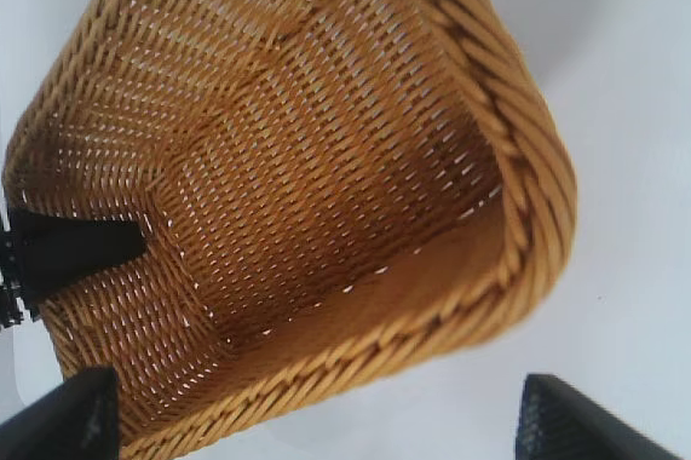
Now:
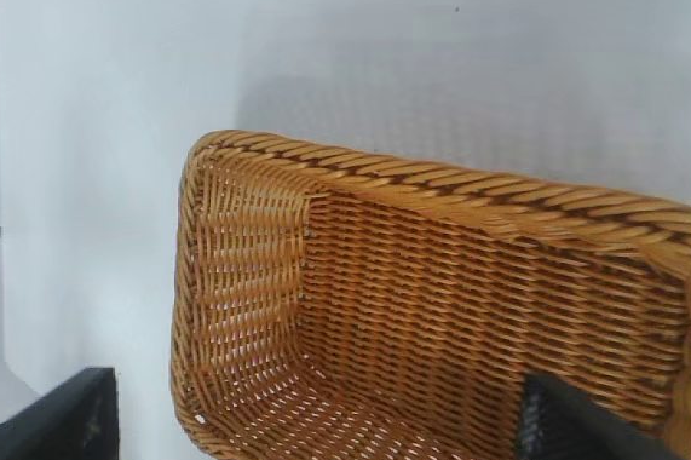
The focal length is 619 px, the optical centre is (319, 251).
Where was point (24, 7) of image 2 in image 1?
[19, 46]
